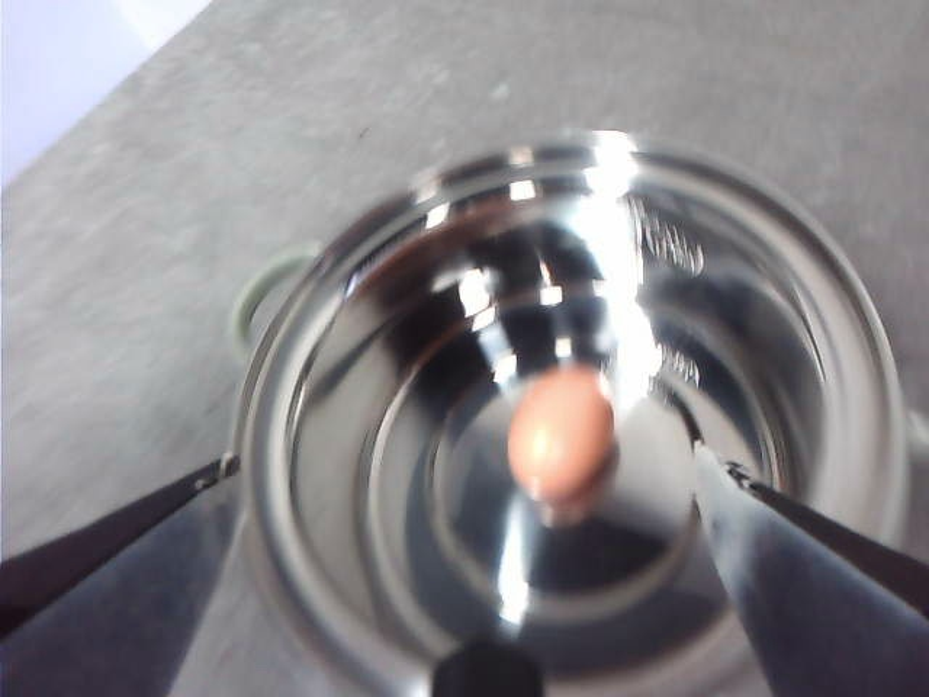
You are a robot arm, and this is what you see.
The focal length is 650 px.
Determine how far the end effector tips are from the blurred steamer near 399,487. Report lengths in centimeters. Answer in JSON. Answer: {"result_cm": 20.1}
